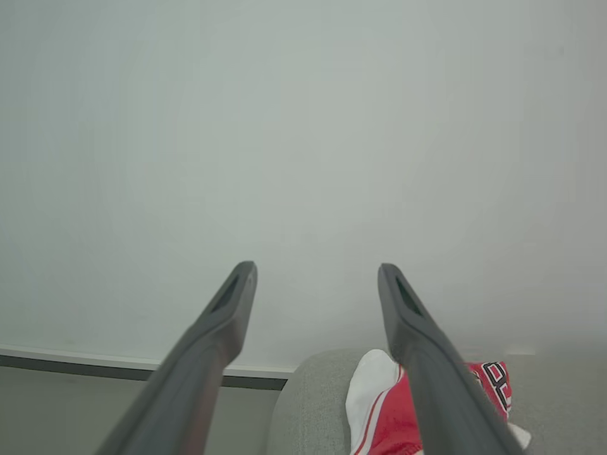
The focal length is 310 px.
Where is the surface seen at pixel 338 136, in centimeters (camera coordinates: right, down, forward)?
(6.6, -16.8, 58.5)

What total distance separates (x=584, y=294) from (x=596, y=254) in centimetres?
10.4

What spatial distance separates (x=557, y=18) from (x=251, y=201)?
0.623 meters

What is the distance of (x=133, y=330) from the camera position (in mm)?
744

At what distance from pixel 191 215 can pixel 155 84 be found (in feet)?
0.791

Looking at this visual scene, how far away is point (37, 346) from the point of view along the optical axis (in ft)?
2.515

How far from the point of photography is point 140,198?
640mm

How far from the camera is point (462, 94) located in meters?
0.547

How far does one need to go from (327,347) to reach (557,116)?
679 mm

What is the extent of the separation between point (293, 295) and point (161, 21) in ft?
1.851

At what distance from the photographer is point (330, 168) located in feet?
1.981

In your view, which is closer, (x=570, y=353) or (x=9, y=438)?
(x=9, y=438)

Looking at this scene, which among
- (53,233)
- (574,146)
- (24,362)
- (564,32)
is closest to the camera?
(564,32)

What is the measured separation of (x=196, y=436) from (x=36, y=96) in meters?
0.756

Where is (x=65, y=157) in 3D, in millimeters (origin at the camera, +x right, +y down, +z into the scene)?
(-459, -136, 620)

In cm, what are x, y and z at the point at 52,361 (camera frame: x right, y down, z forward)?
(-64.9, 34.6, 78.1)

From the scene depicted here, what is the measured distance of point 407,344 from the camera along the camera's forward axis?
3.13 inches

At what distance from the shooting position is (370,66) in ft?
1.783

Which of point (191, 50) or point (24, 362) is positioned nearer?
point (191, 50)

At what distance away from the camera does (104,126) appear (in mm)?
600

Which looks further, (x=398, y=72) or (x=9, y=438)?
(x=9, y=438)

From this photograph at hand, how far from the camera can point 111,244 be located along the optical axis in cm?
67.4

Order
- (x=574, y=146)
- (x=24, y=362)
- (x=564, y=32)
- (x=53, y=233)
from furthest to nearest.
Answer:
(x=24, y=362) → (x=53, y=233) → (x=574, y=146) → (x=564, y=32)
